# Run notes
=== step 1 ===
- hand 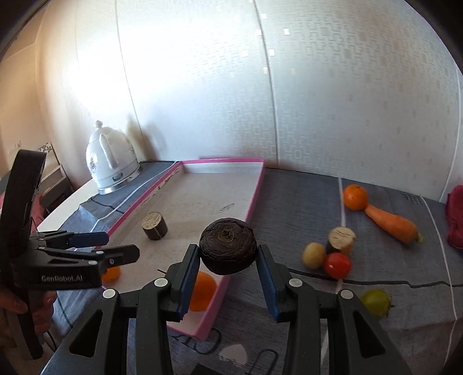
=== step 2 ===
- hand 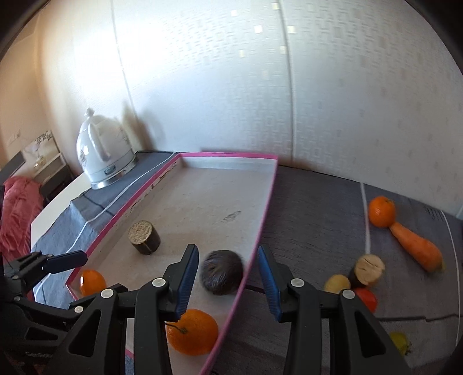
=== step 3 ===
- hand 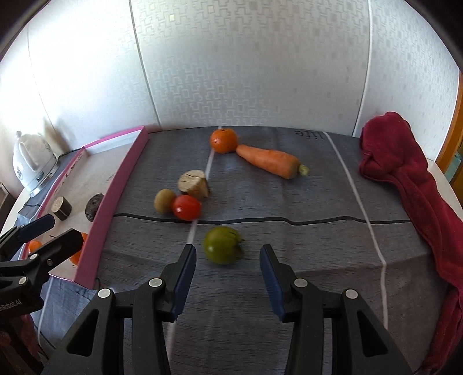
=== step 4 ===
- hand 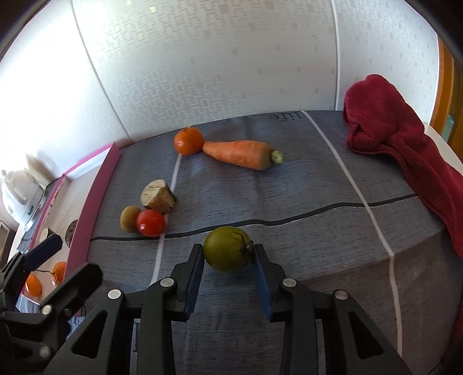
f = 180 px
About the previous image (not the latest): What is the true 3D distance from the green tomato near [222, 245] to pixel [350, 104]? 321 millimeters
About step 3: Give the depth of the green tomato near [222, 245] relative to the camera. 135 millimeters
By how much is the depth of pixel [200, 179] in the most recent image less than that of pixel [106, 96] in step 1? 239 millimeters
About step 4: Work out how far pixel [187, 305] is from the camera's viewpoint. 67 millimeters
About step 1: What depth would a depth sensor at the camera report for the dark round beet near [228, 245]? 111 millimeters
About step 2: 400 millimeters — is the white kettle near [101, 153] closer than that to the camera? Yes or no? Yes
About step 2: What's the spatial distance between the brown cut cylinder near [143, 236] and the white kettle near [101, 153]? 234 millimeters
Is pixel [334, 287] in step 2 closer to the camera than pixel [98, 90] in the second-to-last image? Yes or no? Yes
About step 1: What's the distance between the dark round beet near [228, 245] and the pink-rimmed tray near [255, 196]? 141 millimeters
